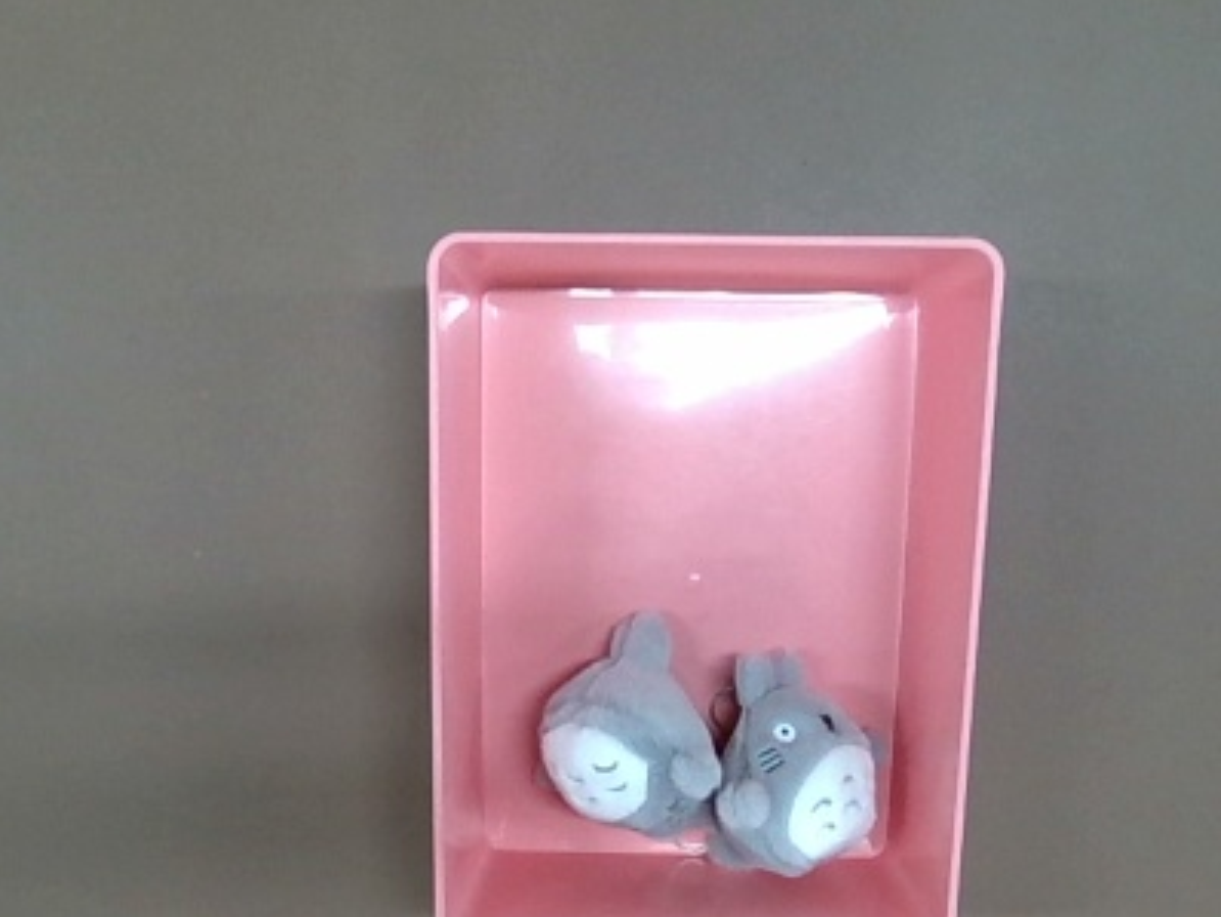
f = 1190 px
Input: Robot gripper fingers open to 5.9 cm: is the grey plush toy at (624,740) too wide to fit between them? Return a boolean.
Output: true
Input: What should the robot do to move the pink bin at (725,433) to where the grey plush toy at (624,740) is? Give the distances along the camera's left/right, up/down and forward/back. (Unit: cm)
Output: 5 to the left / 15 down / 5 back
